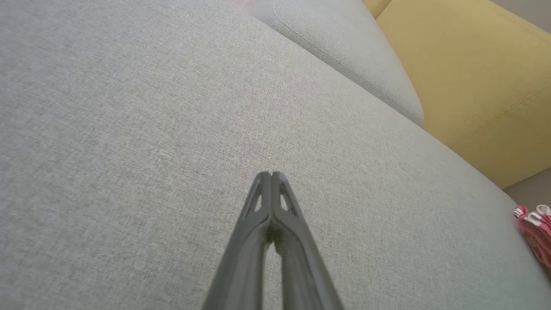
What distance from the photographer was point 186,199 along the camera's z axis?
0.149 metres

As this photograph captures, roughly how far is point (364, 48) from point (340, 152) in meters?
0.537

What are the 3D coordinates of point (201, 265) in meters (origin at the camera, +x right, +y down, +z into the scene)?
(-0.042, 0.062, 0.136)

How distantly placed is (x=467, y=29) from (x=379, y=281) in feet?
3.144

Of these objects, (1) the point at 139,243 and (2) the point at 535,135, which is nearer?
(1) the point at 139,243

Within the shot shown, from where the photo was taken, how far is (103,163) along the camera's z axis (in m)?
0.136

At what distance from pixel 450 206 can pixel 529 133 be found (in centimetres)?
51.7

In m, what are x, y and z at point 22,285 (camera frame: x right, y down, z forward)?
(-0.110, 0.057, 0.097)

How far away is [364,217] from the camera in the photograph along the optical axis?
0.217 meters

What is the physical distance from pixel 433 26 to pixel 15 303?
4.130 ft

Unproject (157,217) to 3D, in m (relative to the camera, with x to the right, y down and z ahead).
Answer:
(-0.067, 0.035, 0.136)

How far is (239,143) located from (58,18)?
0.558 ft

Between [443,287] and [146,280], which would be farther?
[443,287]

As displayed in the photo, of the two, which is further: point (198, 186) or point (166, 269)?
point (198, 186)

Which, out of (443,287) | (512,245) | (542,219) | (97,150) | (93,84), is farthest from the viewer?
(542,219)

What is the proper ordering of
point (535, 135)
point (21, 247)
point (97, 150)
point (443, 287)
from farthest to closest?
point (535, 135) → point (443, 287) → point (97, 150) → point (21, 247)

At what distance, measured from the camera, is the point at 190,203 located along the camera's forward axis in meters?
0.149

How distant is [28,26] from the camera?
6.33 inches

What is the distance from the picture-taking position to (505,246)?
341 mm

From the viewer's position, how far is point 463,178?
15.90 inches

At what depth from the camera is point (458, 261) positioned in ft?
0.834

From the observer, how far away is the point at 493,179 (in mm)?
714

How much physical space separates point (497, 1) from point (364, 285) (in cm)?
159.9
